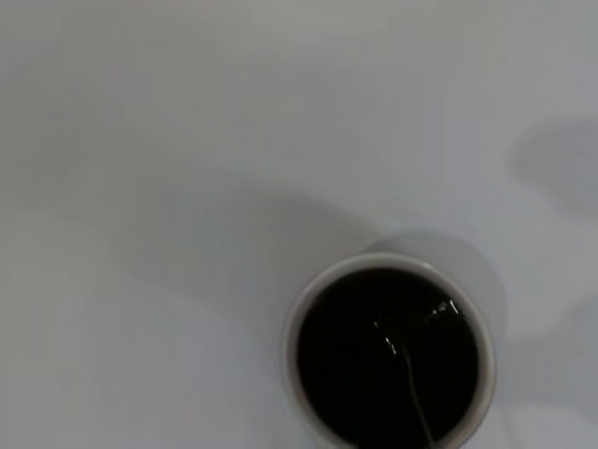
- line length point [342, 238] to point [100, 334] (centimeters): 14.4
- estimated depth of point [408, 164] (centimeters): 31.3
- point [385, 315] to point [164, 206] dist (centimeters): 15.3
